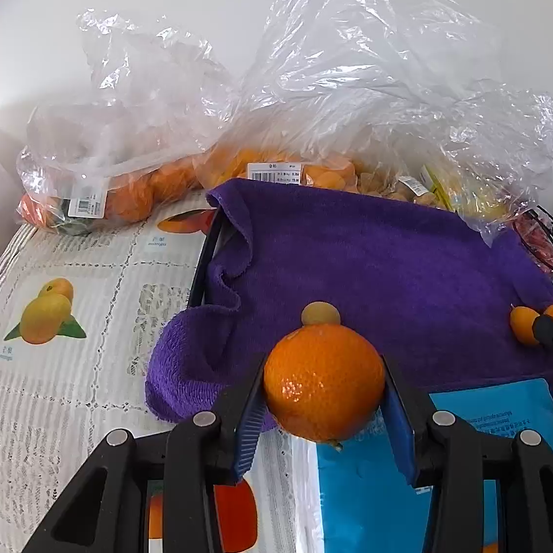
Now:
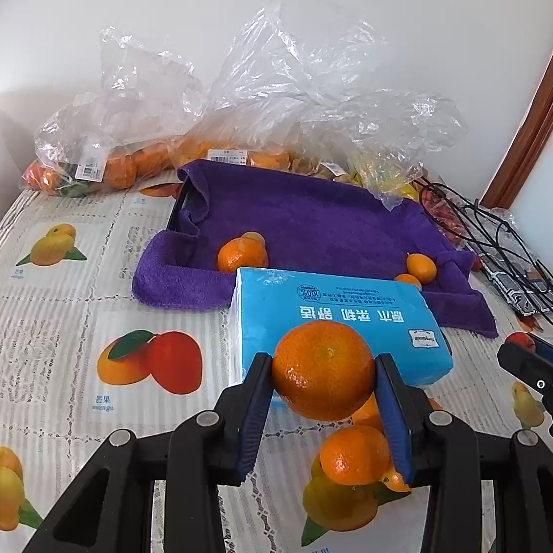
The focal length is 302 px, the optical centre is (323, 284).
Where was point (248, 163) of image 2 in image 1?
[303, 182]
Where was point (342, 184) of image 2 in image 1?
[427, 208]
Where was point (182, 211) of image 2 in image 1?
[212, 265]
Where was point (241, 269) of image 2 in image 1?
hidden
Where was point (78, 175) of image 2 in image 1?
[72, 211]
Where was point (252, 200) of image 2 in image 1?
[312, 233]
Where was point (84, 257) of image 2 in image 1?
[83, 332]
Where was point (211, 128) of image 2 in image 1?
[249, 135]
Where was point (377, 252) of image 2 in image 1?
[476, 304]
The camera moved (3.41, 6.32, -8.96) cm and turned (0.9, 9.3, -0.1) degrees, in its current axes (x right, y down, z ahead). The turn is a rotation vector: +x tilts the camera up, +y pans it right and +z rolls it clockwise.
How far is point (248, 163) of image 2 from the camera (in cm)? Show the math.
In image 1: (303, 182)
Lens distortion: too large to triangulate
Depth ≈ 37.1 cm
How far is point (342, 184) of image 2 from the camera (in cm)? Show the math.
In image 1: (427, 208)
Lens distortion: too large to triangulate
Depth ≈ 40.9 cm
